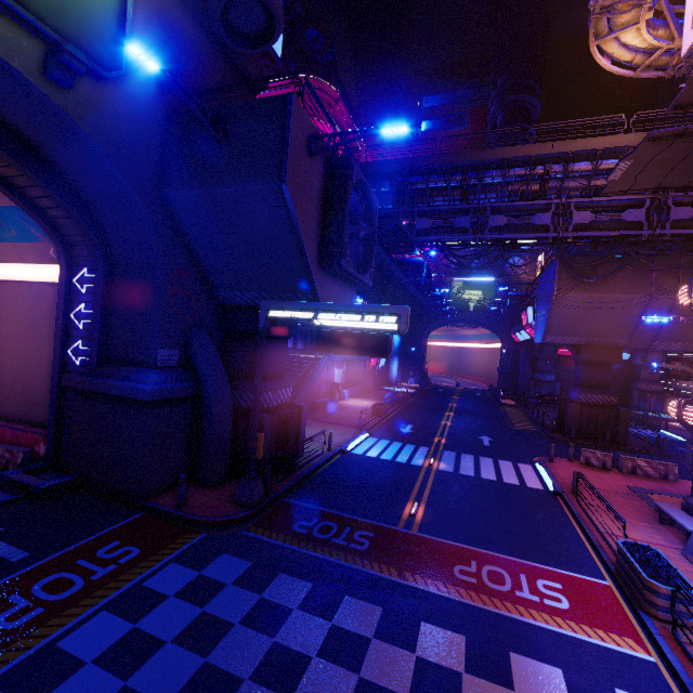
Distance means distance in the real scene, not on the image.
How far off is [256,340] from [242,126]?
8.04 meters

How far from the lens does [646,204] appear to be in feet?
68.6

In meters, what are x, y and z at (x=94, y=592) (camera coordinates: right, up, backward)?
(-5.75, -5.63, -7.92)

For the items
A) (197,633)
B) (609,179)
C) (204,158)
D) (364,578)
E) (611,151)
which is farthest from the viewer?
(611,151)

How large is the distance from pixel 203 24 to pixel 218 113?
17.1 feet

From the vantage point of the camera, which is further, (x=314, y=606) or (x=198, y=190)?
(x=198, y=190)

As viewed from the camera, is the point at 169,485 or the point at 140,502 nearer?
the point at 140,502

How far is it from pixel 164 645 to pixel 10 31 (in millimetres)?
13900

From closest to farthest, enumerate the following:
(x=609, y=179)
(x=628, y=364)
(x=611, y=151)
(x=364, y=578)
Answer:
(x=364, y=578), (x=609, y=179), (x=611, y=151), (x=628, y=364)

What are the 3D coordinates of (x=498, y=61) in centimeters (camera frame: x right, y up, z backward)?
(2607, 4889, -5938)

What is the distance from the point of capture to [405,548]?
1068 centimetres

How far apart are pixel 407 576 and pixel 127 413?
10588mm

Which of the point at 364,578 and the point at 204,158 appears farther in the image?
the point at 204,158

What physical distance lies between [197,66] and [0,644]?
57.9 feet

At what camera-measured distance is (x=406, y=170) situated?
24.6 m

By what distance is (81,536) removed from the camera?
32.7ft

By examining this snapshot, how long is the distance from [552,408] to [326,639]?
44082 millimetres

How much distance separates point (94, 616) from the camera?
7.27 metres

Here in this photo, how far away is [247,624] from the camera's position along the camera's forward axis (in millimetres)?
7398

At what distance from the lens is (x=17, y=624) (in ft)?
22.8

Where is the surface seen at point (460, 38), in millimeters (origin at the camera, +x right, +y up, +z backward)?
(22542, 60790, -68375)

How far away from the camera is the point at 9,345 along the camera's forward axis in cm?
1573

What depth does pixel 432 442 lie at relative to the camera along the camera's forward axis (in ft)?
76.4
